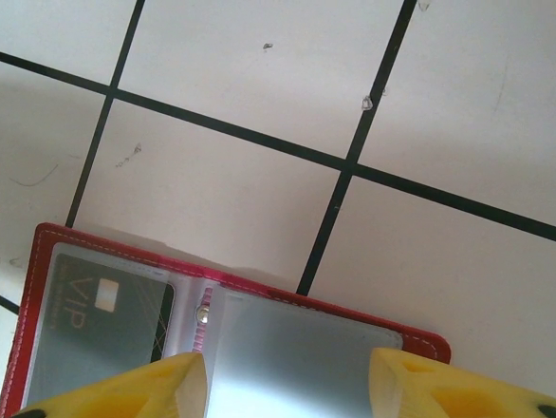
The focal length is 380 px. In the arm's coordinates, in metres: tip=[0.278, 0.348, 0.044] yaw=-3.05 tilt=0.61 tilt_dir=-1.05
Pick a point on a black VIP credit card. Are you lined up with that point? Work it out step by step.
Black VIP credit card: pixel (103, 322)
Going straight down, the gripper lands at: (310, 345)
Offset right in the picture ≈ -0.075 m
Offset up in the picture ≈ 0.007 m
Picture right, in the arm's axes = (cos(yaw), sin(yaw)) = (cos(-3.05), sin(-3.05)) = (-0.996, -0.091)
Picture up, in the arm's axes = (-sin(yaw), cos(yaw)) = (0.091, -0.996)
Move = offset right · picture right + offset up · picture up = -0.075 · (-0.996, -0.091) + 0.007 · (0.091, -0.996) = (0.075, 0.000) m
New position = tip + move = (0.278, 0.348) + (0.075, 0.000) = (0.353, 0.348) m
Distance to move = √(0.075² + 0.000²) = 0.075 m
Lined up (within 0.02 m)? 0.075 ≥ 0.02, so no
